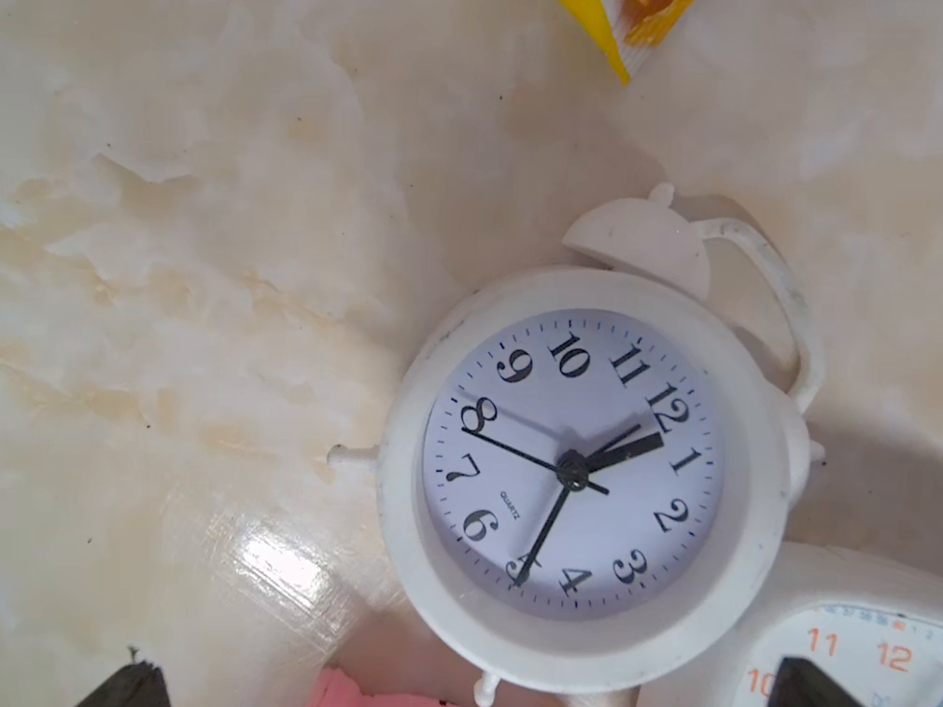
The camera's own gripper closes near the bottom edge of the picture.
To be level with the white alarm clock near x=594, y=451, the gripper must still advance 5.2 centimetres.
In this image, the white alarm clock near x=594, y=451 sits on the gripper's right.
